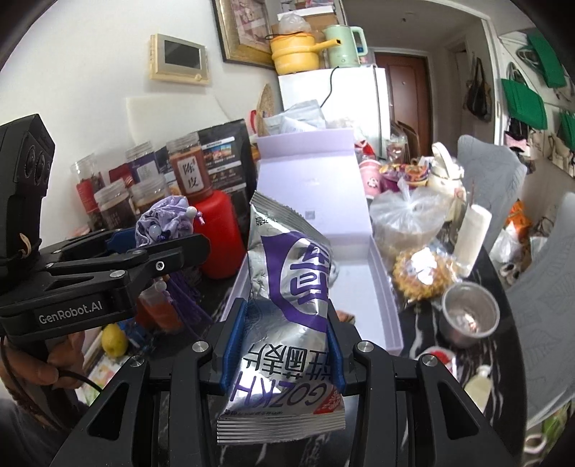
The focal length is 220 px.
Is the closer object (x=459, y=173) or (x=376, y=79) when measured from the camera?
(x=459, y=173)

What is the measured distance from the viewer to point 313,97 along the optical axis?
2.786 ft

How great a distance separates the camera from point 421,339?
24.6 centimetres

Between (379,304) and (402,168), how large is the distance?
39.7 centimetres

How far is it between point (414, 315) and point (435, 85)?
3.754 metres

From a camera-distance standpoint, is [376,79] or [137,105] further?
[376,79]

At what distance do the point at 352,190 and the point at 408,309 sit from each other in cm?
24.4

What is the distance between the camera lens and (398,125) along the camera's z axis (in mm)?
1137

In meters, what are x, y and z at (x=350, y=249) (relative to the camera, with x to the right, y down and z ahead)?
(0.123, 0.007, 0.388)

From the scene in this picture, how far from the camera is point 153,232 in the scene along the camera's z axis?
0.368 feet

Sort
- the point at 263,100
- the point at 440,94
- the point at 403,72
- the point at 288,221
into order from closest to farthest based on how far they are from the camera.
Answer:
the point at 288,221 → the point at 263,100 → the point at 440,94 → the point at 403,72

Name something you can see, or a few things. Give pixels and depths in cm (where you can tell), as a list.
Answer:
- open white box (363, 287): 34.4 cm
- paper roll (474, 230)
- box lid (313, 194): 42.3 cm
- steel bowl (467, 313): 23.9 cm

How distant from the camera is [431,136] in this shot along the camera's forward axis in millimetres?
2711

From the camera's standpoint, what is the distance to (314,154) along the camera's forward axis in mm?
475

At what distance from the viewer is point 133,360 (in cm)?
6.2

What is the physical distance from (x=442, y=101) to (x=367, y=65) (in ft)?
8.667

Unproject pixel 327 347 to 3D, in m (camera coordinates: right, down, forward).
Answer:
(0.018, 0.040, 0.080)

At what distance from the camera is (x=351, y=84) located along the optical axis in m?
0.762
